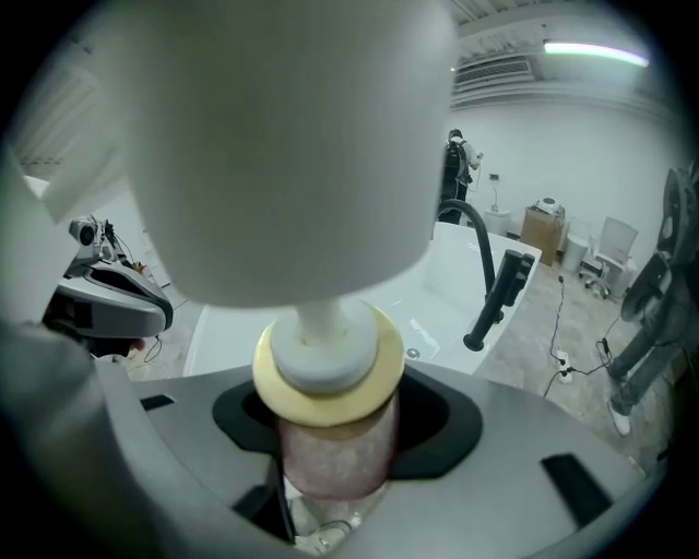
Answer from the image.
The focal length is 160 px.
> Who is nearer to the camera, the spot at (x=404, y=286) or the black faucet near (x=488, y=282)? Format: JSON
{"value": "black faucet near (x=488, y=282)"}
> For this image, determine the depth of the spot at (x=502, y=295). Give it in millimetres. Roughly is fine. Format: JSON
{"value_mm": 201}
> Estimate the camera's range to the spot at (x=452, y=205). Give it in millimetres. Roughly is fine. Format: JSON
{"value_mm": 350}
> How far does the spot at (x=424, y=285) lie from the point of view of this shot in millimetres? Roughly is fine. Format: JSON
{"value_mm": 1175}
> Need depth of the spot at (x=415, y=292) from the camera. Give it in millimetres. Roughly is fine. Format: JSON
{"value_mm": 1152}
